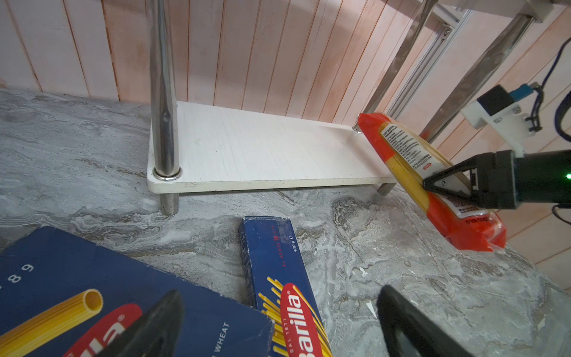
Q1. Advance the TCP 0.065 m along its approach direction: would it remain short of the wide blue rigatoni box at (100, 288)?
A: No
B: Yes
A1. A

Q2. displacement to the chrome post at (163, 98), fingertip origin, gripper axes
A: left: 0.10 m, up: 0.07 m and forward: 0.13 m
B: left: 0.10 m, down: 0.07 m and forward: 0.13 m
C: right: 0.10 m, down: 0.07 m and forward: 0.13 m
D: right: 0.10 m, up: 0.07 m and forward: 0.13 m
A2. A

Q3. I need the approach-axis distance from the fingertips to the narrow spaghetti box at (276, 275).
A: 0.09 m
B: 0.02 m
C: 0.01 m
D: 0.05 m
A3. A

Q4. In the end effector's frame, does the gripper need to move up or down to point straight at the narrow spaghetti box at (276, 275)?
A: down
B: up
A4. A

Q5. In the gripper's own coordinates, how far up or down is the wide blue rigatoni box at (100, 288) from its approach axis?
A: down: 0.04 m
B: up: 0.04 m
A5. A

